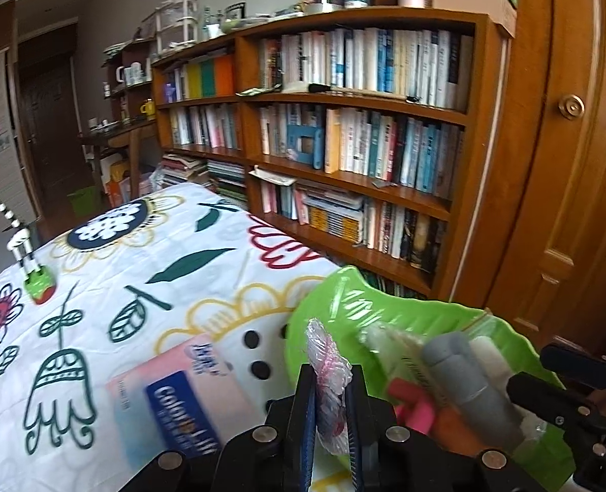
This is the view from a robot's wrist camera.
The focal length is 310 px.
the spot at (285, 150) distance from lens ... 112.3 centimetres.
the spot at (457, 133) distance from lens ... 69.6 centimetres.
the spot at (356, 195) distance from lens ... 100.0 centimetres.
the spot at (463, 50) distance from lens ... 58.6 centimetres.
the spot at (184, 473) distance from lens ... 5.9 centimetres.
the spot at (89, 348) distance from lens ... 24.9 centimetres.
